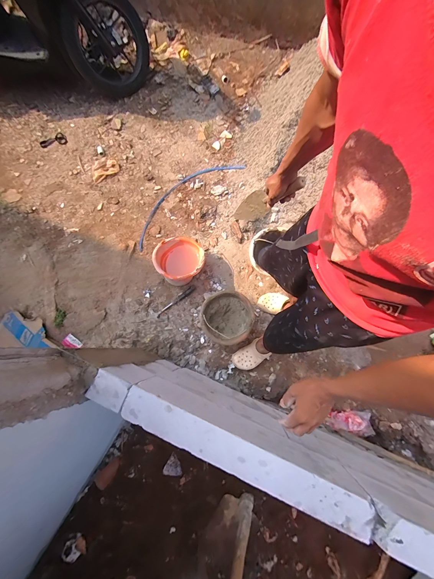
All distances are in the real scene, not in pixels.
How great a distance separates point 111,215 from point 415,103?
4.832 ft

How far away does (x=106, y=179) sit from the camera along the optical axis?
4.779ft

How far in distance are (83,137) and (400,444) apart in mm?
2481

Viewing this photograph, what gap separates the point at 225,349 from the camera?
122.5 centimetres

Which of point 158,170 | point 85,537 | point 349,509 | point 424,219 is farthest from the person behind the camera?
point 158,170

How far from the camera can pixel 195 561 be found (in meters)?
0.916

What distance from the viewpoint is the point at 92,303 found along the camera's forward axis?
1193mm

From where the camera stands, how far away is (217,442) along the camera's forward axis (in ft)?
1.801

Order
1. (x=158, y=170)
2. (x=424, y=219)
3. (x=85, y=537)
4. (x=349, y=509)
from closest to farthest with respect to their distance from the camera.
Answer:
(x=424, y=219) → (x=349, y=509) → (x=85, y=537) → (x=158, y=170)

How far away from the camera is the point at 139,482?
1.017 meters

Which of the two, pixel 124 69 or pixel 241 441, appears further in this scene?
pixel 124 69

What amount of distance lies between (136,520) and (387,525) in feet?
3.056

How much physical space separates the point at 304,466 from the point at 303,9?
2110 millimetres

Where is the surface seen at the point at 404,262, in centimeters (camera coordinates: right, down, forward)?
(17.4, -2.5, 22.3)

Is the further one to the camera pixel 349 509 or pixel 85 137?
pixel 85 137

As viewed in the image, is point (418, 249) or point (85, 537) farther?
point (85, 537)

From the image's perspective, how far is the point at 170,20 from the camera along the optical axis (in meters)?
1.505

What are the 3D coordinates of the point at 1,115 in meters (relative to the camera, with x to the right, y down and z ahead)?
(-1.385, -1.114, 1.547)

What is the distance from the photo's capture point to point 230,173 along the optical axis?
4.726 feet

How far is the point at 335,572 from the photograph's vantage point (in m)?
0.898

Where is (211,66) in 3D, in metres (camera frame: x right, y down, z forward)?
(-0.032, -1.382, 1.496)

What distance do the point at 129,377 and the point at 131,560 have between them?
86.0 centimetres

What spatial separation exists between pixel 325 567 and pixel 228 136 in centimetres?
209.0
